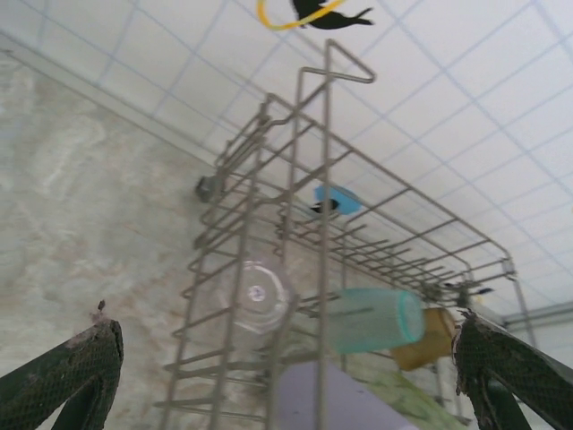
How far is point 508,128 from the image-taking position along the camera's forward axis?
0.441 m

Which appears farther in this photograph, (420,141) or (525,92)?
(420,141)

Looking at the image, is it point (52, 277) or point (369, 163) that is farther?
point (369, 163)

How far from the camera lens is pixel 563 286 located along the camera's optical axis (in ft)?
2.413

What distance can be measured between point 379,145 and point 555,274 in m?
0.518

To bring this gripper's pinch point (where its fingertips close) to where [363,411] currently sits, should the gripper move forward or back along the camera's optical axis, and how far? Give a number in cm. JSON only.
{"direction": "forward", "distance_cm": 19.6}

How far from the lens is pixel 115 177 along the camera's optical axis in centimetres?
39.4

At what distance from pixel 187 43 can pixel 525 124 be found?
41.9cm

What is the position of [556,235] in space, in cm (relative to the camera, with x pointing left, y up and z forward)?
(-46.9, -3.2, 60.1)

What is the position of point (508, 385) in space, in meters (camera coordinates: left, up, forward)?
(-0.048, -0.036, 0.074)

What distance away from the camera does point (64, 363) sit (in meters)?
0.072

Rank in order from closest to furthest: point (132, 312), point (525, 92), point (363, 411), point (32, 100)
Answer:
point (363, 411), point (132, 312), point (32, 100), point (525, 92)

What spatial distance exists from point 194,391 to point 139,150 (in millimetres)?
281

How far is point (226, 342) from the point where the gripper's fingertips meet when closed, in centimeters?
14.0

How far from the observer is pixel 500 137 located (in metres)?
0.453

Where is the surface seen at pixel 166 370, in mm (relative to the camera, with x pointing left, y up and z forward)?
(116, -151, 342)

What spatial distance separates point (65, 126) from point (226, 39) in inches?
7.98

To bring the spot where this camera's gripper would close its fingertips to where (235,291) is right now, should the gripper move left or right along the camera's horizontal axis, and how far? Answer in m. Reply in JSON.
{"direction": "left", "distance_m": 0.035}

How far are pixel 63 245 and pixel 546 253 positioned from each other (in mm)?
769

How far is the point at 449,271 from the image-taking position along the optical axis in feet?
2.099

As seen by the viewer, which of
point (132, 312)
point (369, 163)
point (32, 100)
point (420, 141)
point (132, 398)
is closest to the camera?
point (132, 398)

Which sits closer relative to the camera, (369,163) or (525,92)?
(525,92)

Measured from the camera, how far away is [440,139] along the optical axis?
466 mm

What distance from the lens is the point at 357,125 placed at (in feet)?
1.517

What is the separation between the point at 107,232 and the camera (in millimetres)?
365

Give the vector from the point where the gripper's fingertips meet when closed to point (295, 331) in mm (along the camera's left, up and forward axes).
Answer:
(-12, -113, 349)

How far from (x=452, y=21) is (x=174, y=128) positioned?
0.361 m
